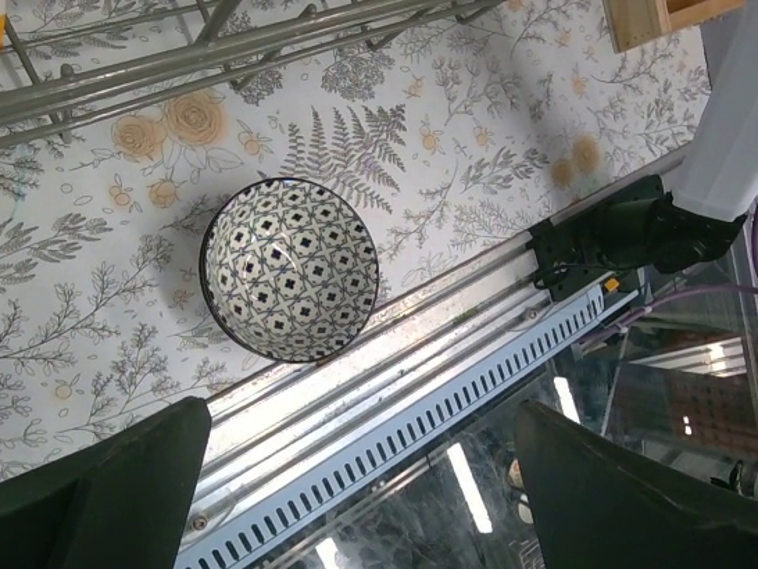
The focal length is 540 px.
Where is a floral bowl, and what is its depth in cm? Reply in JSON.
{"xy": [288, 257], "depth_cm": 33.1}
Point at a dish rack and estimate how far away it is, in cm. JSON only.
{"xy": [3, 118], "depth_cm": 19.1}
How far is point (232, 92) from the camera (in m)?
0.376
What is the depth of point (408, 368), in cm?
46.8
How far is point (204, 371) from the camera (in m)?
0.385
